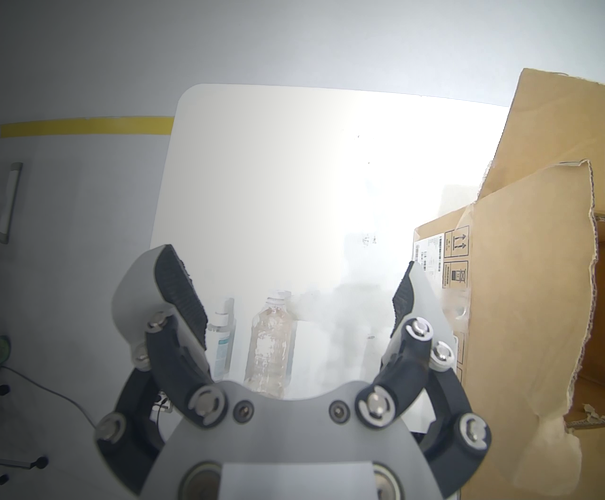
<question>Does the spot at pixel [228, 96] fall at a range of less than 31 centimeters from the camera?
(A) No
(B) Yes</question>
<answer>(A)</answer>
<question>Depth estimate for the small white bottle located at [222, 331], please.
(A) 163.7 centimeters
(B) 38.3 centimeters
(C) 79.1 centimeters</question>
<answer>(B)</answer>
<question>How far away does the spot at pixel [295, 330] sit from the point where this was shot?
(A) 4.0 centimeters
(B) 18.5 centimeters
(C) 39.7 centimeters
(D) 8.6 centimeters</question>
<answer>(C)</answer>
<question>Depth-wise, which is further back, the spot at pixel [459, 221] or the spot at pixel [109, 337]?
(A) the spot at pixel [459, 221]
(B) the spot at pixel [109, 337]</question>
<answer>(B)</answer>
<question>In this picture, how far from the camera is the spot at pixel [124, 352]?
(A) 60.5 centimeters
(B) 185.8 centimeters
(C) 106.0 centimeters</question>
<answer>(C)</answer>
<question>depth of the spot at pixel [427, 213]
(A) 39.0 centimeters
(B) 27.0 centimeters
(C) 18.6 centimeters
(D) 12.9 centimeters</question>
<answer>(A)</answer>
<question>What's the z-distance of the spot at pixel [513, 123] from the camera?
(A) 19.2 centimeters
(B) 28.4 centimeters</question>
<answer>(A)</answer>
